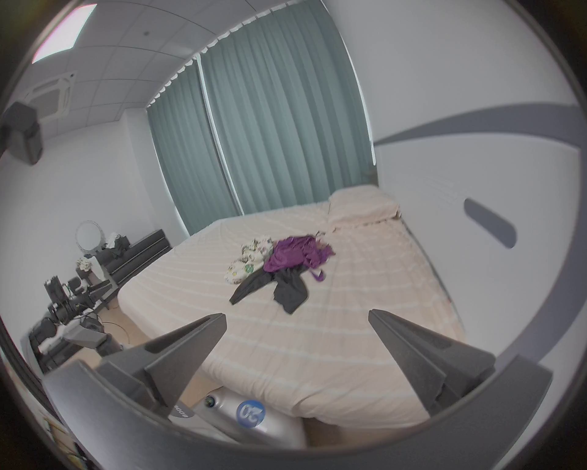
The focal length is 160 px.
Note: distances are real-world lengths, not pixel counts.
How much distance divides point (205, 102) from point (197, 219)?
1.93 m

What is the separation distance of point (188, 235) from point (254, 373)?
333.8cm

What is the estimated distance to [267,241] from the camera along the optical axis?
2.536 ft

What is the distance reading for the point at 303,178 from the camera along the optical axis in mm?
1767

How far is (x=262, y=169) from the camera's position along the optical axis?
185.7cm

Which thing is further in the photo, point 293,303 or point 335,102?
point 335,102

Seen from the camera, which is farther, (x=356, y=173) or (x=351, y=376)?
(x=356, y=173)

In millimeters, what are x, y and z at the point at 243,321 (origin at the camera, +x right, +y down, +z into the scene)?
(-163, 283, 468)

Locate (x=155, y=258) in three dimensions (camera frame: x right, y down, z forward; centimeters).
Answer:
(-236.6, 39.3, 219.0)

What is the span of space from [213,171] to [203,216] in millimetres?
889

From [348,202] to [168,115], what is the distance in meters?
3.10

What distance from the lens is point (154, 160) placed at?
2.17 m

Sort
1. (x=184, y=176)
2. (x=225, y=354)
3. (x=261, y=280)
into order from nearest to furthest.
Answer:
(x=225, y=354) < (x=261, y=280) < (x=184, y=176)

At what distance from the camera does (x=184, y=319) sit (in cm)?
51.7

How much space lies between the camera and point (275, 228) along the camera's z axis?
1150 millimetres

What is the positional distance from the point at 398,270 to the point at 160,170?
3.66 metres

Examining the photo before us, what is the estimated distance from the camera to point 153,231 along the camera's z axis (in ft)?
7.83

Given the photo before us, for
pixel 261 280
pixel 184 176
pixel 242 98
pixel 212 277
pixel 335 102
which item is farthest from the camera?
pixel 184 176

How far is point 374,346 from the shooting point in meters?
0.30

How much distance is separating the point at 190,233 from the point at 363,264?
332.6 cm

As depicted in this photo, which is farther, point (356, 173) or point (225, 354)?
point (356, 173)

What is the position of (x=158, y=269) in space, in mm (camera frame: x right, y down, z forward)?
(-1122, 286, 1057)

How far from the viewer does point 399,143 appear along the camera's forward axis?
566 millimetres
